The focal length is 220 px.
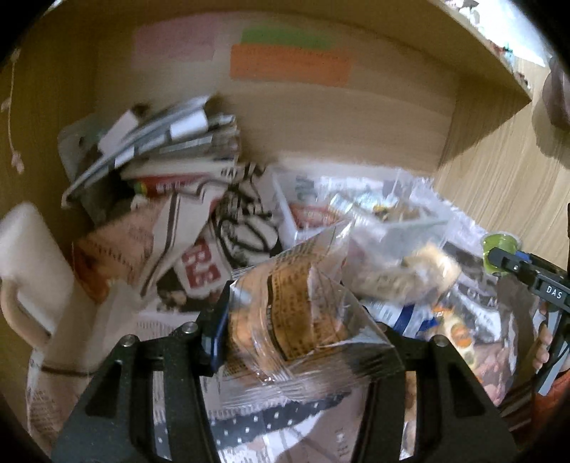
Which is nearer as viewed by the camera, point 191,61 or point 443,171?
point 191,61

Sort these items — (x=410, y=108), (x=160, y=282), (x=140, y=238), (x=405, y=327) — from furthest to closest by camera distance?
(x=410, y=108), (x=140, y=238), (x=160, y=282), (x=405, y=327)

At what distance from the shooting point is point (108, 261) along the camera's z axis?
220mm

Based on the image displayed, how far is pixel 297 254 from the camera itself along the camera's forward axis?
98 mm

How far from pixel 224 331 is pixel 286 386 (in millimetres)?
32

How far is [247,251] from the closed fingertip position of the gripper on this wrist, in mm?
147

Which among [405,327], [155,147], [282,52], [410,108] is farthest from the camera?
[410,108]

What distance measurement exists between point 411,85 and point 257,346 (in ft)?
1.677

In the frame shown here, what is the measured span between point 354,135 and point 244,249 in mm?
309

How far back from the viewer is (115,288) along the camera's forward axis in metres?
0.206

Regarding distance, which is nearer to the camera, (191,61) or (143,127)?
(143,127)

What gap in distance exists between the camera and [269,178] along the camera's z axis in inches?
14.54

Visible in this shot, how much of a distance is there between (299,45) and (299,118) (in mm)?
139

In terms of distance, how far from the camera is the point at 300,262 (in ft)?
0.306

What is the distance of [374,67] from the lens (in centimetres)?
30.1

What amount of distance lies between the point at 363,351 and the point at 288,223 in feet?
0.518

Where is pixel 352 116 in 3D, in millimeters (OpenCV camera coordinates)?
(128, -218, 366)

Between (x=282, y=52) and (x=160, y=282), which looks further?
(x=282, y=52)

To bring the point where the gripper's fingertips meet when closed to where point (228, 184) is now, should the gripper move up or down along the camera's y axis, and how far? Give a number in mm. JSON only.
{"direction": "up", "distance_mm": 92}

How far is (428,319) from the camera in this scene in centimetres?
17.3

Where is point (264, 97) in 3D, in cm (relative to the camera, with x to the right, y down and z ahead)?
(-3.6, -22.3, 31.8)

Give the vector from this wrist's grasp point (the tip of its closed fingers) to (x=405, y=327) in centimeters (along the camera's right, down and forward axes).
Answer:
(9.8, 4.5, 1.5)

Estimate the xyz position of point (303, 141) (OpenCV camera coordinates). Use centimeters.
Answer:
(3.4, -16.5, 38.4)

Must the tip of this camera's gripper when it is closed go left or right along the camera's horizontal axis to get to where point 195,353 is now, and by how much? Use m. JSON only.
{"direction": "left", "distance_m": 0.034}

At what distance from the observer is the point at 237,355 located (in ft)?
0.239

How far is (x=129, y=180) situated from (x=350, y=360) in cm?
34.5

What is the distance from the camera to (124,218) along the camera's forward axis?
0.223 meters
